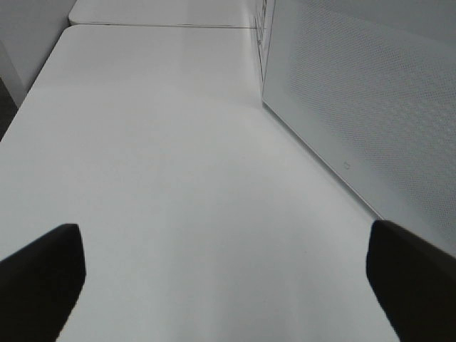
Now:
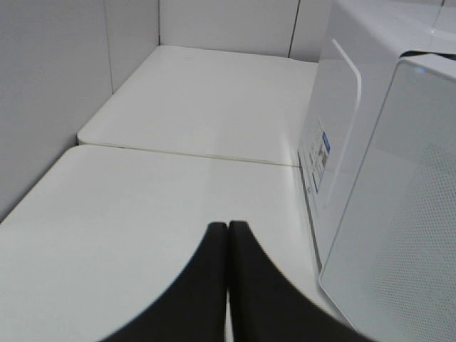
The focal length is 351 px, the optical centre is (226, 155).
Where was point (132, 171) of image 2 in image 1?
[121, 42]
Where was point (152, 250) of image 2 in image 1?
[146, 92]
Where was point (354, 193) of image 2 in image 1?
[274, 25]
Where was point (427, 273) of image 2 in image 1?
[310, 65]
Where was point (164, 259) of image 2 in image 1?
[156, 97]
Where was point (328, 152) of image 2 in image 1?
[265, 4]
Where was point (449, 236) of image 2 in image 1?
[318, 37]
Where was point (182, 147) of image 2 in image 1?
[158, 20]
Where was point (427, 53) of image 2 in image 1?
out of view
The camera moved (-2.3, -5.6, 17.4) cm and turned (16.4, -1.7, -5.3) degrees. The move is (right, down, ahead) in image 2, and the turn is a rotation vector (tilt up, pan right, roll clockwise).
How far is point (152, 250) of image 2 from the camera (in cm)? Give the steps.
In image 1: (146, 92)
Lens distortion: small
With the camera's turn undone = (146, 92) rotated by (-16.4, 1.7, 5.3) degrees = (159, 187)
Parallax in y = 187 - 250 = -63 px
Pixels from centre = 187 - 155 = 32 px
Depth = (focal length * move down - pixels from centre * move ahead) / parallax = (351 * (-5.6) - 32 * 17.4) / (-63) = (-1965.6 - 556.8) / (-63) = -2522.4 / (-63) = 40.0 cm
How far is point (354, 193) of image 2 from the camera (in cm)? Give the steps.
In image 1: (274, 25)
Lens distortion: small
With the camera's turn undone = (274, 25) rotated by (-16.4, 1.7, 5.3) degrees = (288, 136)
Parallax in x = 288 - 354 = -66 px
Pixels from centre = 288 - 226 = 62 px
Depth = (focal length * move right - pixels from centre * move ahead) / parallax = (351 * (-2.3) - 62 * 17.4) / (-66) = (-807.3 - 1078.8) / (-66) = -1886.1 / (-66) = 28.6 cm
